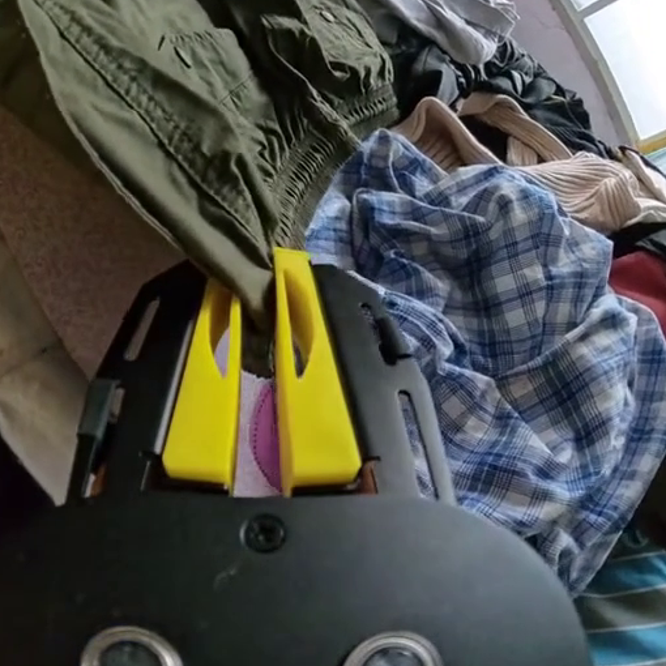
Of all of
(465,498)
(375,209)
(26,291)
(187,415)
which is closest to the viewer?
(187,415)

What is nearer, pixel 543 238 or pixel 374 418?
pixel 374 418

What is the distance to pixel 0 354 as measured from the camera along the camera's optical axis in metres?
0.139

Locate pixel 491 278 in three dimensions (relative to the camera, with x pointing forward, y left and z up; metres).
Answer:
(0.311, -0.141, 0.042)

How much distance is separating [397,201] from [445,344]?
0.155 m

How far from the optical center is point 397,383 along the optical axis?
8.1 centimetres

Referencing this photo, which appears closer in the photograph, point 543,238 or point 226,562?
point 226,562

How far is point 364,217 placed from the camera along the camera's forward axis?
33.3 centimetres

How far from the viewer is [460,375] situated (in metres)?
0.267

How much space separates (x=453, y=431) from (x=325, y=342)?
0.232m

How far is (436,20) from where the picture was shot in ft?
1.407

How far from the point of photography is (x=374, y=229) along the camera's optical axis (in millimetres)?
332

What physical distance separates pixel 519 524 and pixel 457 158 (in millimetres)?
385

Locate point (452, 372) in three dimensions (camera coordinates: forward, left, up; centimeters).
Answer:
(26.3, -8.6, -3.0)

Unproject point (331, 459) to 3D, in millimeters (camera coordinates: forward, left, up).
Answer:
(68, 0, -23)

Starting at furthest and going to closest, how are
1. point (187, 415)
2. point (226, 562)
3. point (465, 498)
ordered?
point (465, 498)
point (187, 415)
point (226, 562)

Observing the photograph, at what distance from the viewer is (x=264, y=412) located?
0.837 ft

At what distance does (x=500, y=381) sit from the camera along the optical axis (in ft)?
0.979

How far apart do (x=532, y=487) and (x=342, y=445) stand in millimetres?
224

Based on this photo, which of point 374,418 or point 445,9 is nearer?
point 374,418

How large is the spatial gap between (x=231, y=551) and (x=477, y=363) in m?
0.279

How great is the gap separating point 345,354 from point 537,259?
0.284 m

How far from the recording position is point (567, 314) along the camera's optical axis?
296 millimetres
